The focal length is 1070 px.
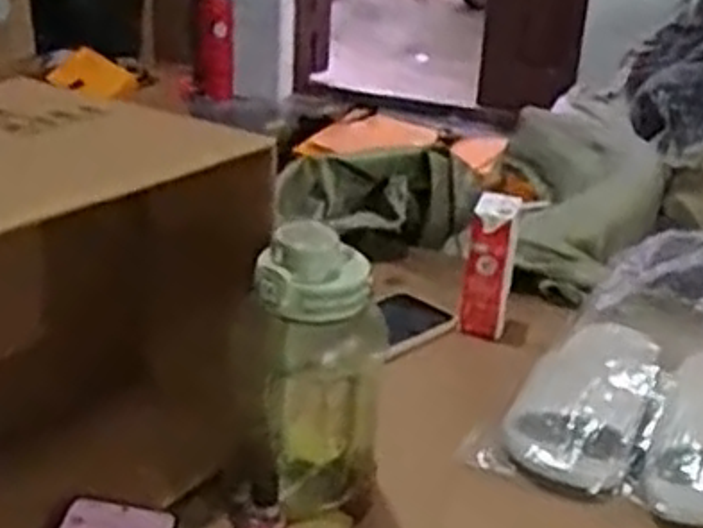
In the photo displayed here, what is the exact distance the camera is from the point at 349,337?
0.723m

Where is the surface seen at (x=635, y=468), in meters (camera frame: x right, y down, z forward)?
(0.223, 0.160, 0.822)

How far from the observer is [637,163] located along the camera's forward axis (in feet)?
4.134

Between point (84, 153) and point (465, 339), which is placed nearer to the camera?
point (84, 153)

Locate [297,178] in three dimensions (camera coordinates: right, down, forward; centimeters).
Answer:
(-6.5, -10.4, 129.9)

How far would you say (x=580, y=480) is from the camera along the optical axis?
823 millimetres

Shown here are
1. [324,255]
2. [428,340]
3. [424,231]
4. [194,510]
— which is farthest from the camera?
[424,231]

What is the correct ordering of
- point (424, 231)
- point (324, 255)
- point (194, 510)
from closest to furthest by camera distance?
1. point (324, 255)
2. point (194, 510)
3. point (424, 231)

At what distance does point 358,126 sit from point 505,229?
5.370 ft

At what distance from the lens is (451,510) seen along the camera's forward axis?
2.559ft

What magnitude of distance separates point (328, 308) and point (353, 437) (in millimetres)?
110

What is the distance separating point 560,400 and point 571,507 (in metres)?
0.142

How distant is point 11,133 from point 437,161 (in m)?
0.624

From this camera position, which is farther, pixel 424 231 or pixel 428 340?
pixel 424 231

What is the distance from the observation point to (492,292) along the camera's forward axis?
3.412 ft

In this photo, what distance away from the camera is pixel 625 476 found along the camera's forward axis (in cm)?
81.9

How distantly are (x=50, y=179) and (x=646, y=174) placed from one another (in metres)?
0.818

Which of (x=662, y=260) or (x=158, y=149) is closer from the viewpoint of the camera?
(x=158, y=149)

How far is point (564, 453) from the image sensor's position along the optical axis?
0.839 m

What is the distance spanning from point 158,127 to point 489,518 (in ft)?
1.201

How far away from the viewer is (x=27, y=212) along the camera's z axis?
621mm

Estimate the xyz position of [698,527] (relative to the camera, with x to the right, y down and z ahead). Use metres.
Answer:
(0.262, 0.199, 0.790)

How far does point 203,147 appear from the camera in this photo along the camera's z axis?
29.00 inches
